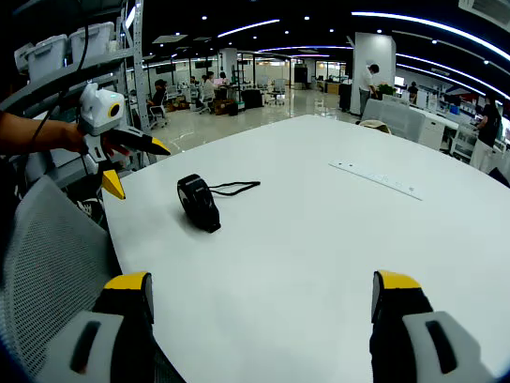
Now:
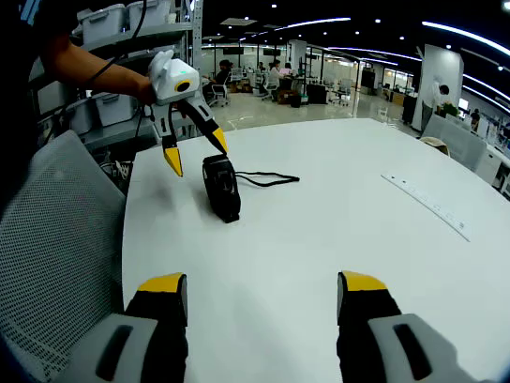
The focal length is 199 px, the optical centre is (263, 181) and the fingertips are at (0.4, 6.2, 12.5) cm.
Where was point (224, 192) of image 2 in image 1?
[203, 207]
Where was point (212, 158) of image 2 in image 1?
[185, 179]
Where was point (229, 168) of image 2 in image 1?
[203, 185]
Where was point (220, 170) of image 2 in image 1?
[197, 188]
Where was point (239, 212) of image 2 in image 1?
[220, 221]
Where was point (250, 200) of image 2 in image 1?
[224, 209]
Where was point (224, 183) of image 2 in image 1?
[203, 198]
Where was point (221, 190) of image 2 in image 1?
[200, 205]
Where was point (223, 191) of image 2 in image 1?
[203, 205]
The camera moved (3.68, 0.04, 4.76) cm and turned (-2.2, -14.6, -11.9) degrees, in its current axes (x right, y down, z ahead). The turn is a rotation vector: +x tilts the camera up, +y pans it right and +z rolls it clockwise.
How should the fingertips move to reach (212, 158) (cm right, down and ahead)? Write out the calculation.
Match in image 1: (185, 179)
Lens distortion: too large to triangulate
Depth ≈ 30.9 cm
Right of the camera ≈ -8.3 cm
Down from the camera ≈ -3.8 cm
From the fingertips = (right, down, depth) − fingertips = (-8.3, -3.8, 30.9) − (0.4, 6.2, 12.5) = (-8.7, -10.0, 18.4) cm
Is that point where the fingertips would close? no
